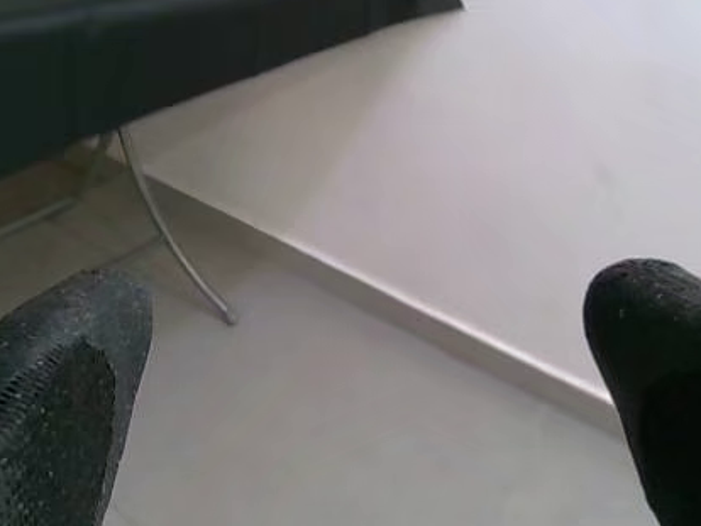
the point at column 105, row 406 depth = 80 millimetres.
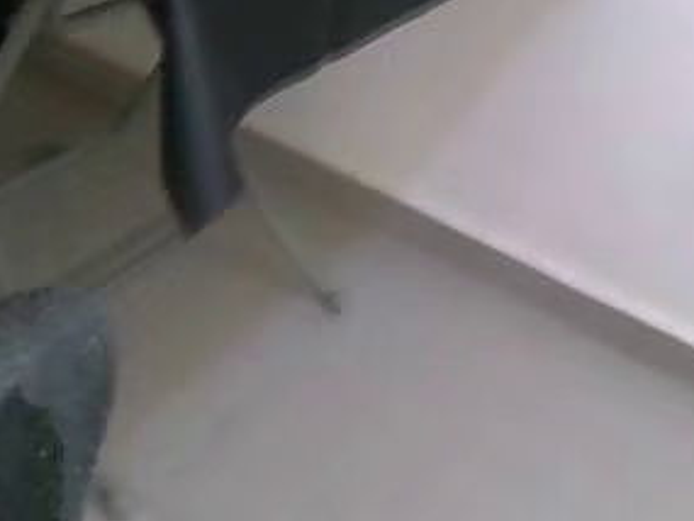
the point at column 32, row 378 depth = 78 millimetres.
